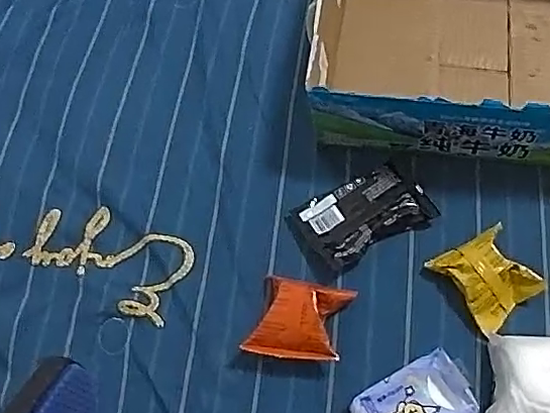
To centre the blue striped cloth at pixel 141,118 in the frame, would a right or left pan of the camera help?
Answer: left
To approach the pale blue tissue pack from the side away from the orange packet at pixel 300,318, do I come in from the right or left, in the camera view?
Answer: right
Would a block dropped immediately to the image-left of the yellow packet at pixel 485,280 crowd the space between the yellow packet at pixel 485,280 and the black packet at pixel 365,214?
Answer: yes
